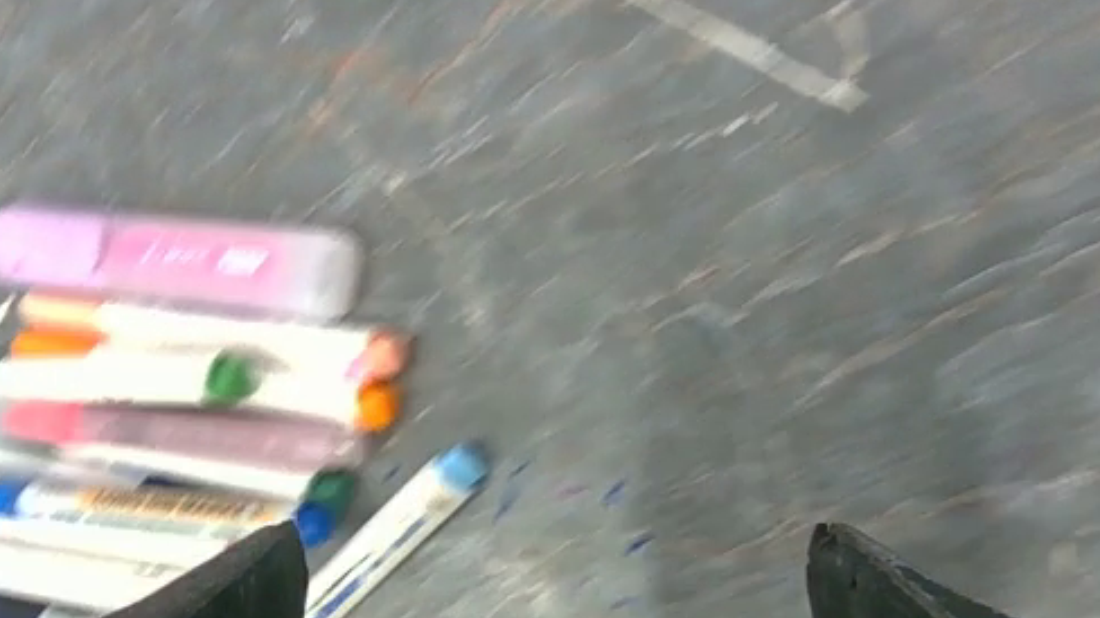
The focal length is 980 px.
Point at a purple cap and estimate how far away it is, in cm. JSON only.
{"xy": [41, 240], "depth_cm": 27.0}
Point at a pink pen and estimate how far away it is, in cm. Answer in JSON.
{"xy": [273, 271], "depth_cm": 24.8}
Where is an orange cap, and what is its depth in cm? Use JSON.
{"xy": [375, 418], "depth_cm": 24.1}
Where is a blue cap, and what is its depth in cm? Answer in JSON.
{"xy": [460, 465], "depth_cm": 23.7}
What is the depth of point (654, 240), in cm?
23.2
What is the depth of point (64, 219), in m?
0.27
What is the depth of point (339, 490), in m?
0.25
